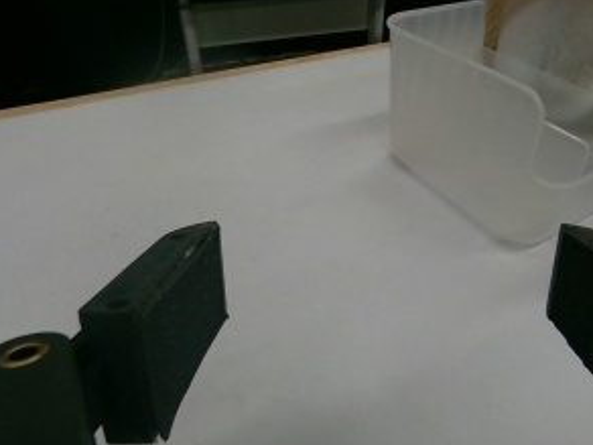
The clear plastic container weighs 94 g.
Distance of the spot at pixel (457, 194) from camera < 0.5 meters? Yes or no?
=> yes
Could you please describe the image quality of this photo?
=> Dim, grainy and slightly soft
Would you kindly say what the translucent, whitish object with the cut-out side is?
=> It is a plastic storage bin.
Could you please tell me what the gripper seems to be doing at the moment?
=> Hovering open, holding nothing
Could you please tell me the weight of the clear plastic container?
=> 94 g
